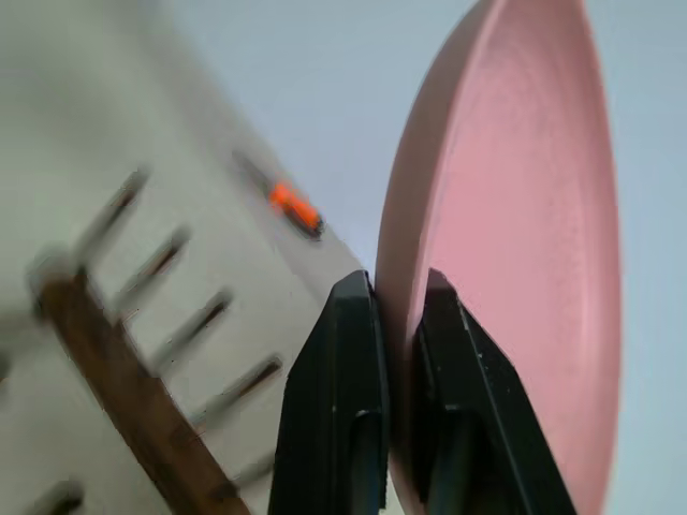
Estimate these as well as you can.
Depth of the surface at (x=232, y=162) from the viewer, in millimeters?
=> Estimated at 560mm.
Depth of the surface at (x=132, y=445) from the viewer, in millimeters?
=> Estimated at 216mm.
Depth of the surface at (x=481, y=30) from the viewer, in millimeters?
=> Estimated at 80mm.
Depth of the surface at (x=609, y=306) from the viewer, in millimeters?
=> Estimated at 216mm.
